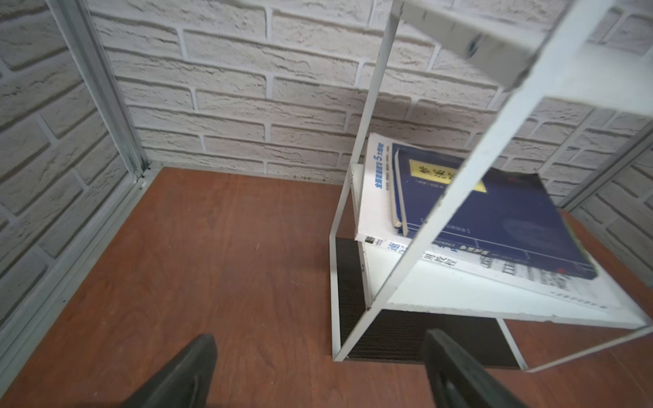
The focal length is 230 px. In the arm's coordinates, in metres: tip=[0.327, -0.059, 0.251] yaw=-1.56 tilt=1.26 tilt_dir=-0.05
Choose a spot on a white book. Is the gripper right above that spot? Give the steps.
White book: pixel (377, 198)
Spot straight below the gripper: below the image
Error right in the image ≈ 0.075 m
Error up in the image ≈ 0.159 m
Image right, in the arm's axes = (cos(yaw), sin(yaw)) = (cos(-1.56), sin(-1.56)) = (0.011, -1.000)
Image up, in the arm's axes = (-sin(yaw), cos(yaw)) = (1.000, 0.011)
Move = error right * image right + error up * image up = 0.075 * (0.011, -1.000) + 0.159 * (1.000, 0.011) = (0.160, -0.073) m
Target = tip + move = (0.327, -0.059) + (0.160, -0.073) = (0.487, -0.132) m
Length of the move = sqrt(0.160^2 + (-0.073)^2) = 0.176 m
Lined up (within 0.02 m)? 0.176 >= 0.02, so no
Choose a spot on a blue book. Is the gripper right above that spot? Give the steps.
Blue book: pixel (495, 219)
Spot straight below the gripper: below the image
Error right in the image ≈ 0.194 m
Error up in the image ≈ 0.132 m
Image right, in the arm's axes = (cos(yaw), sin(yaw)) = (cos(-1.56), sin(-1.56)) = (0.011, -1.000)
Image up, in the arm's axes = (-sin(yaw), cos(yaw)) = (1.000, 0.011)
Move = error right * image right + error up * image up = 0.194 * (0.011, -1.000) + 0.132 * (1.000, 0.011) = (0.134, -0.193) m
Target = tip + move = (0.327, -0.059) + (0.134, -0.193) = (0.461, -0.252) m
Length of the move = sqrt(0.134^2 + (-0.193)^2) = 0.235 m
Lined up (within 0.02 m)? 0.235 >= 0.02, so no
